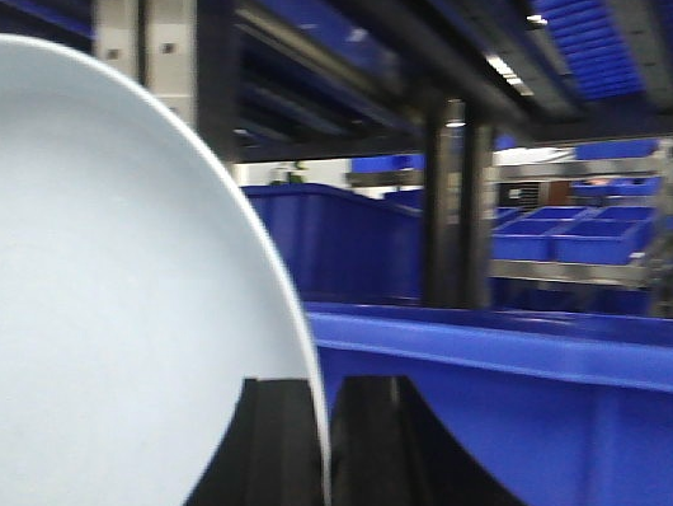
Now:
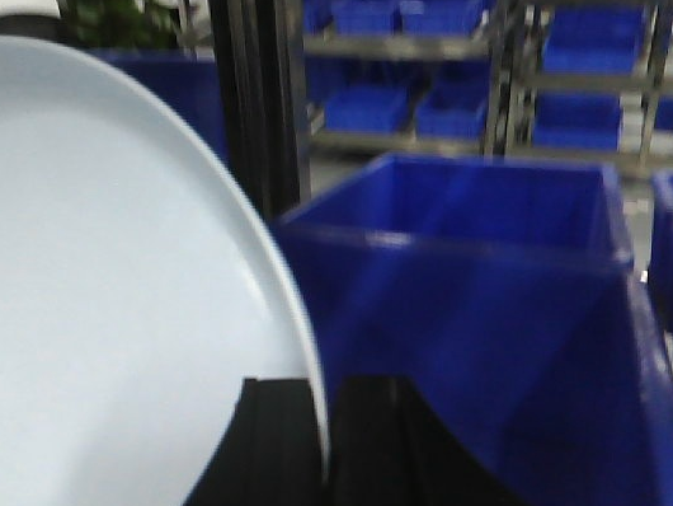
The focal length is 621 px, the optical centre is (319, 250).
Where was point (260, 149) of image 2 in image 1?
[457, 281]
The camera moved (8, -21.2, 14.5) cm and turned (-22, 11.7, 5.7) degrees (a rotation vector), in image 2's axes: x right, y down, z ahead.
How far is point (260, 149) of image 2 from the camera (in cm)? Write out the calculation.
Match in image 1: (457, 281)
Lens distortion: small
Without the rotation = (457, 281) rotated by (22, -11.7, -5.7) degrees = (321, 28)
Shift in y = 28 - 149 = -121 px
Pixels from centre = 28 - 250 = -222 px
Depth = (focal length * move down - pixels from centre * move ahead) / shift = (621 * (-21.2) - (-222) * 14.5) / (-121) = (-13165.2 - (-3219)) / (-121) = -9946.2 / (-121) = 82.2 cm
